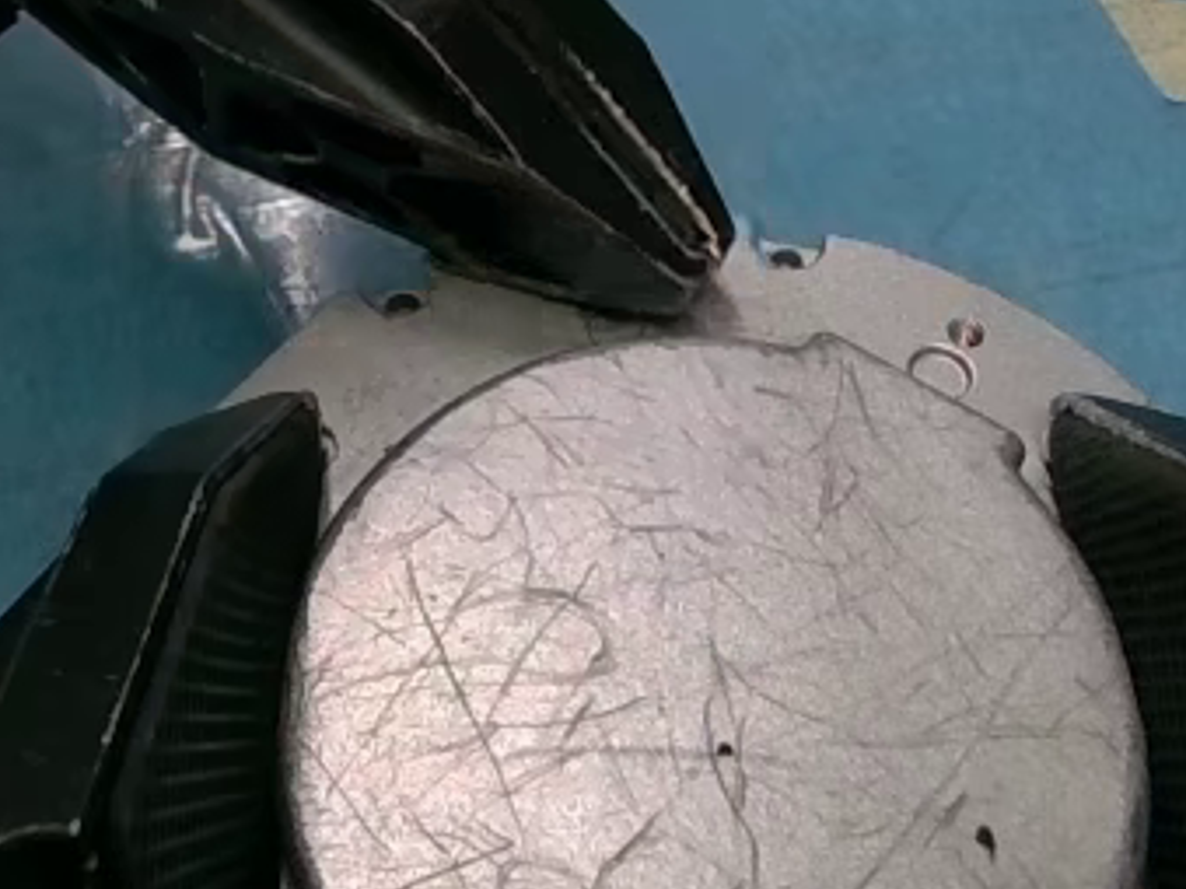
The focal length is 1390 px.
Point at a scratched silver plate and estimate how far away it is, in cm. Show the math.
Position in the image: (718, 729)
Endpoints: (292, 735), (1138, 735)
Size in the image = 1138 - 292 = 846 px
Physical size ≈ 5.0 cm
Depth = focal length · physical size / size in the image = 1390 · 5.0 / 846 = 8.2 cm
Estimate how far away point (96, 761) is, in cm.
6.2
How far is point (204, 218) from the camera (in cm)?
16.8
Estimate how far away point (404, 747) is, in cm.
8.0
